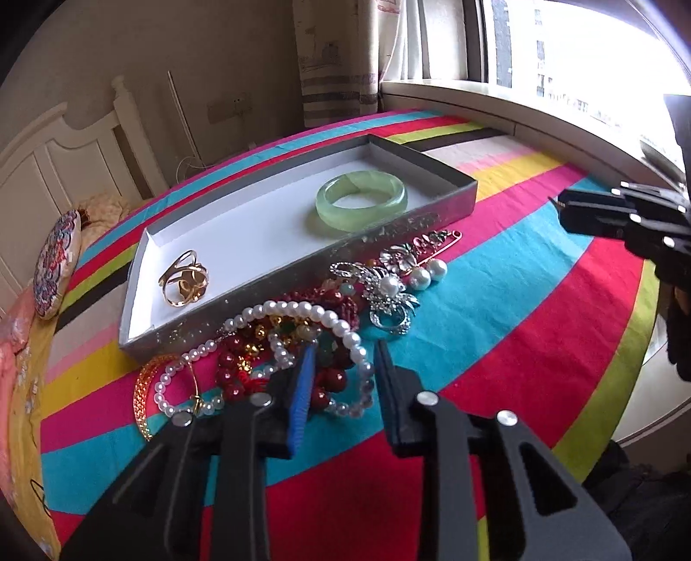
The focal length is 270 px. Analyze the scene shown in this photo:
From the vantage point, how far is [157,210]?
0.34 meters

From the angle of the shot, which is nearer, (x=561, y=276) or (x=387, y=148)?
(x=561, y=276)

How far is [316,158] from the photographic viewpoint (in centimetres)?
28.7

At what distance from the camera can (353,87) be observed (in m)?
0.68

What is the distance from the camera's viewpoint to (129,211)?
77.1cm

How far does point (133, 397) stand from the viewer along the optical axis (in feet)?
0.42

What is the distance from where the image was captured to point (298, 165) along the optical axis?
11.11 inches

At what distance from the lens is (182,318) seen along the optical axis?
5.35 inches

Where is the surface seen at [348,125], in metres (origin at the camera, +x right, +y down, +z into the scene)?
(0.007, -0.310, 0.453)

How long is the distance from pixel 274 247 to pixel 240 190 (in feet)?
0.36

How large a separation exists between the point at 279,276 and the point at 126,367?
0.15 metres

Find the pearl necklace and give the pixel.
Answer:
(302, 311)

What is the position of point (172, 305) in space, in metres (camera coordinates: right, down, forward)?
(-0.131, 0.016, 0.173)

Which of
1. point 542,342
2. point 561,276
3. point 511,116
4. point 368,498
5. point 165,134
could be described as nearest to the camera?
point 368,498

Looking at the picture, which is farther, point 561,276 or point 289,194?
point 289,194

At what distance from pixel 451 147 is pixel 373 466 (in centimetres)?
38.4

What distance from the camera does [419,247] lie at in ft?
0.59

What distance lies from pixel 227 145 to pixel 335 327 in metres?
1.11
